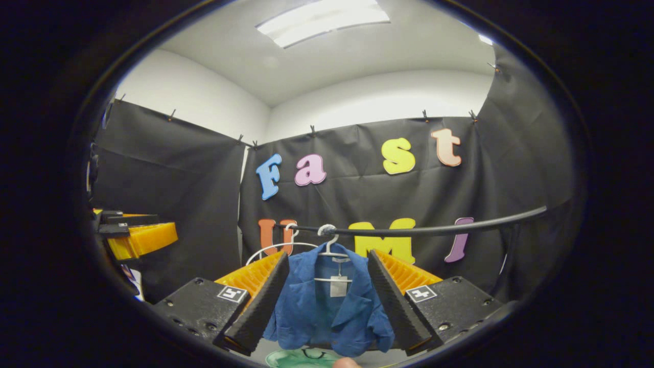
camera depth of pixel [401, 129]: 93.2 cm
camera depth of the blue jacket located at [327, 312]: 36.4 cm
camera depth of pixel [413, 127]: 91.6 cm
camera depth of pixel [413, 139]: 89.1 cm
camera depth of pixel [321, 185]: 95.4 cm
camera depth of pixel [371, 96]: 150.3 cm
